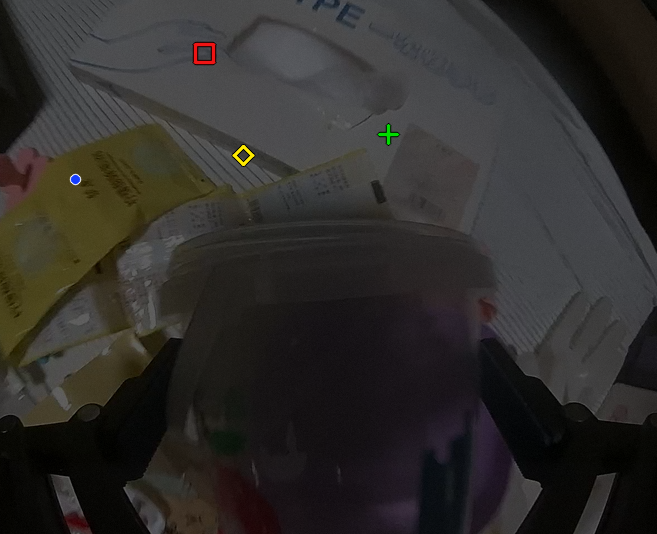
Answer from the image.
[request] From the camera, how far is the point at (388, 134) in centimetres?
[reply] Close to 16.8 centimeters.
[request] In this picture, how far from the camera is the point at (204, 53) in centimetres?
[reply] 14.7 centimeters from the camera.
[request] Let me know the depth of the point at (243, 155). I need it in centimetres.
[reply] I'd estimate 15.9 centimeters.
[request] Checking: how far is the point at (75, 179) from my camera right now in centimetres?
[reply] I'd say 11.6 centimeters.
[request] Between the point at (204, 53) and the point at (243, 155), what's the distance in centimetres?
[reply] 6.3 centimeters or so.
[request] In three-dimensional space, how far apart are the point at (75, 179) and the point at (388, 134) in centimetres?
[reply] Looks like 15.4 centimeters.
